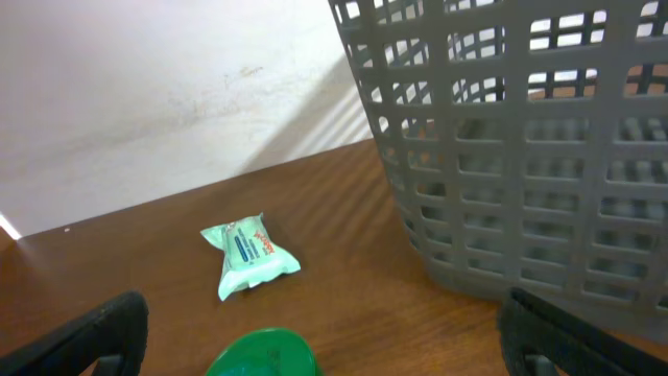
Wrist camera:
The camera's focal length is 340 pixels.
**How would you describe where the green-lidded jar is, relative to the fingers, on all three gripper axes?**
Left by 3.6 cm, down by 9.4 cm, forward by 5.8 cm.

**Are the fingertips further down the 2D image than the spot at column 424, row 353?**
No.

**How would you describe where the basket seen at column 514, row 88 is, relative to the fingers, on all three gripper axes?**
Right by 8.4 cm, up by 4.5 cm, forward by 9.0 cm.

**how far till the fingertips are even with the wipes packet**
21.5 cm.

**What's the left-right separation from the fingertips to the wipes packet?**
Left by 8.2 cm.

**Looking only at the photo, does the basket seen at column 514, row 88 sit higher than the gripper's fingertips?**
Yes.

